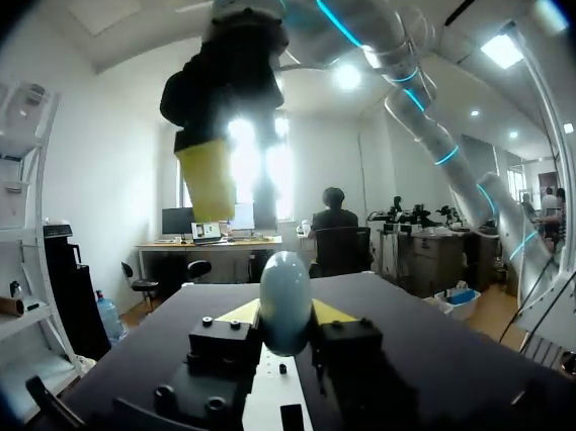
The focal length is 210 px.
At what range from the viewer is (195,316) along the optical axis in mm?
437

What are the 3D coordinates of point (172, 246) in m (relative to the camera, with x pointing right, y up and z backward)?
(-1.211, -0.319, -1.991)

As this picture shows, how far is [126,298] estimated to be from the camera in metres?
1.737

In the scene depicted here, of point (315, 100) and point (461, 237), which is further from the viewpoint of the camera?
point (315, 100)

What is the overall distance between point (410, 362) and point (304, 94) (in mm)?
2849

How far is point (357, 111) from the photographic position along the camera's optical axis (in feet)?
9.438

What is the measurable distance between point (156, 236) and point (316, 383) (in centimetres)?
299.0

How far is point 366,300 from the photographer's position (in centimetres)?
48.6

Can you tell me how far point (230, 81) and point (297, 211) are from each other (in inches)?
108.93

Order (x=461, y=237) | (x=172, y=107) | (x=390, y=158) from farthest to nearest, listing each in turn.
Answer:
(x=390, y=158)
(x=461, y=237)
(x=172, y=107)

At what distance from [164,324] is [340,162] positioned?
9.829 ft

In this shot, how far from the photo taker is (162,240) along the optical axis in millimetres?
2485

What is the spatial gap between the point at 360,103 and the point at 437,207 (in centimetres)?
181.7

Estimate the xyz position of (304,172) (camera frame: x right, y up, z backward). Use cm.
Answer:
(22.4, 59.5, -290.4)

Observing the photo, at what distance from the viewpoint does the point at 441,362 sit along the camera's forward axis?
0.194 m

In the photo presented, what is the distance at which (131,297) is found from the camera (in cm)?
183.2

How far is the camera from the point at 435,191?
2.410 m

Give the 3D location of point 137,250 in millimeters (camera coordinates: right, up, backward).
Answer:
(-1824, -411, -2086)

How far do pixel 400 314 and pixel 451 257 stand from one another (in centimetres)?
149.3

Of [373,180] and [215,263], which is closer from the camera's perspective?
[215,263]

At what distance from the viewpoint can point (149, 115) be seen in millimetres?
2250

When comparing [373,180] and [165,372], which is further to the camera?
[373,180]

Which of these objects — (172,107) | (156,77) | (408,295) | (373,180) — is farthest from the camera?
(373,180)
